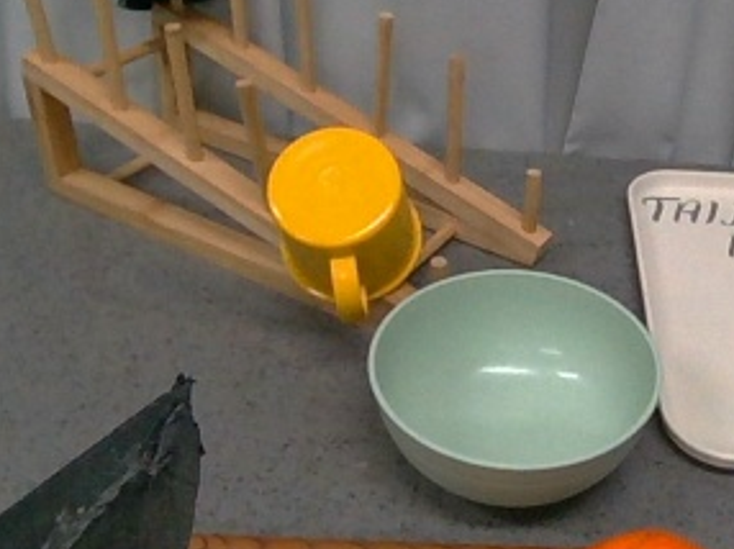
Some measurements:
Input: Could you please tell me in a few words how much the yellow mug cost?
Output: Can't tell from the photo.
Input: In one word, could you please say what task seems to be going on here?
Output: Dishracking
Input: Checking: how far is the pale green bowl near column 517, row 378 from my camera right now, in cm? Use a full sentence.
Output: The range from the camera to the pale green bowl near column 517, row 378 is 52.7 centimeters.
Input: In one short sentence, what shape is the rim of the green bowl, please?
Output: The rim of the bowl is round.
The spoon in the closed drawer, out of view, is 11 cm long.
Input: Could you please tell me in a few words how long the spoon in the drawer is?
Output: 11 cm long.
